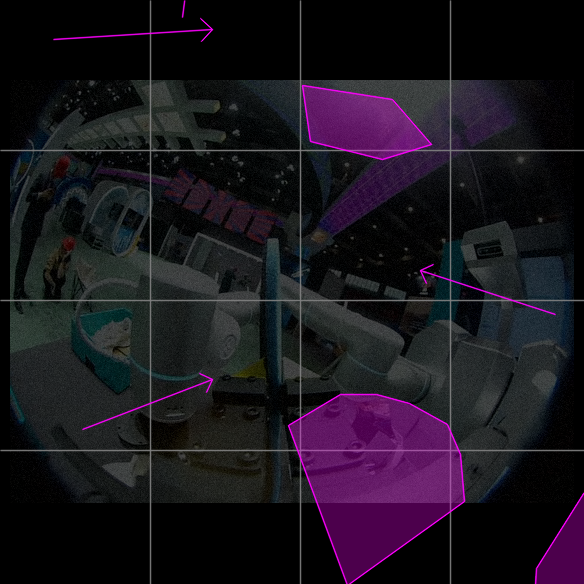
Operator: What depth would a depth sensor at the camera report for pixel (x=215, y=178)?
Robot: ~6.20 m
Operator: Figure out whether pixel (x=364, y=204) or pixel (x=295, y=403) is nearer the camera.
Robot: Pixel (x=295, y=403)
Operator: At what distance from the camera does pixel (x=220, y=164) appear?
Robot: ~5.43 m
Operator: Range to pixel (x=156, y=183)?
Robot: ~5.73 m
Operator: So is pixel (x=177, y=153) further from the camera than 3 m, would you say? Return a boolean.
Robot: True
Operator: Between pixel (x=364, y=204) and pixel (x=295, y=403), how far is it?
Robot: ~5.67 m
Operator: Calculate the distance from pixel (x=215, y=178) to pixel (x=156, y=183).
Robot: ~2.86 m
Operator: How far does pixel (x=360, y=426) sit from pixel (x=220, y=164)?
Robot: ~7.92 m
